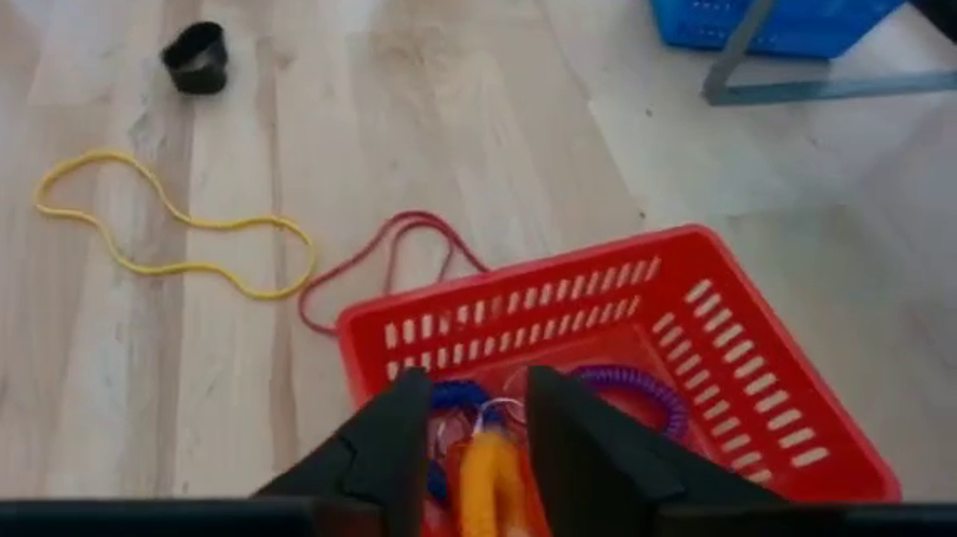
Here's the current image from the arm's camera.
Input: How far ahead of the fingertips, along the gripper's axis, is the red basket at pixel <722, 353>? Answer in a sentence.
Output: Along the gripper's pointing direction, the red basket at pixel <722, 353> lies ahead of the fingertips by 9.7 cm.
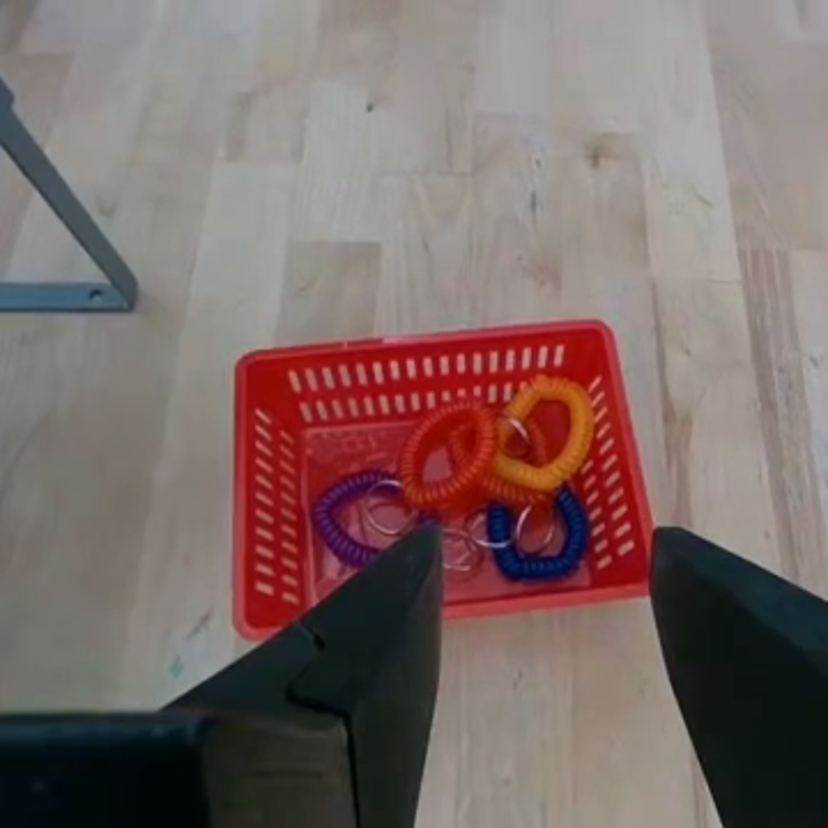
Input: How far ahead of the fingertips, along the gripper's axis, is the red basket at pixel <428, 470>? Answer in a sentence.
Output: Along the gripper's pointing direction, the red basket at pixel <428, 470> lies ahead of the fingertips by 20.9 cm.
